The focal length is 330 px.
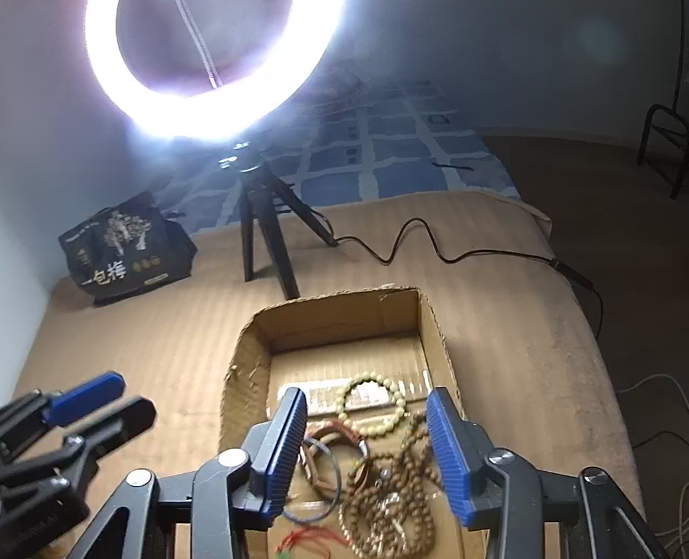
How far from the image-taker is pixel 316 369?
30.8 centimetres

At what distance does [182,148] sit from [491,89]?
4.447 ft

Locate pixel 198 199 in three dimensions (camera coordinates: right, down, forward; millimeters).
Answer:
(-340, -191, 697)

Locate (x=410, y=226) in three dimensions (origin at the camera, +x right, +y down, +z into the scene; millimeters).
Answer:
(90, -74, 443)

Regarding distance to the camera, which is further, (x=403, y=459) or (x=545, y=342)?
(x=545, y=342)

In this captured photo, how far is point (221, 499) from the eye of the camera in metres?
0.059

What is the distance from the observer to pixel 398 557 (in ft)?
0.552

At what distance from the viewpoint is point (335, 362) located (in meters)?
0.310

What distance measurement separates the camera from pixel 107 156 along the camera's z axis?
0.742m

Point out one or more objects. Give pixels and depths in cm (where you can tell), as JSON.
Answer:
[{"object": "reddish-brown cord bracelet", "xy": [339, 436]}, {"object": "box", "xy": [246, 362], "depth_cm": 28.3}]

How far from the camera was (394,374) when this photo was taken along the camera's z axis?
0.287 meters

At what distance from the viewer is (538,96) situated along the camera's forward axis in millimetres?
1217

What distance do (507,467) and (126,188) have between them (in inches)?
44.09

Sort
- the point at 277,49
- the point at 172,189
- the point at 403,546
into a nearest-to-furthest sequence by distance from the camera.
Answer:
the point at 403,546 → the point at 277,49 → the point at 172,189

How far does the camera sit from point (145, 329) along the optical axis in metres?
0.414

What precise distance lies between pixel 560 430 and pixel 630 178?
4.895 feet

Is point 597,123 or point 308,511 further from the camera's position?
point 597,123

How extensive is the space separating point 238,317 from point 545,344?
0.354 metres
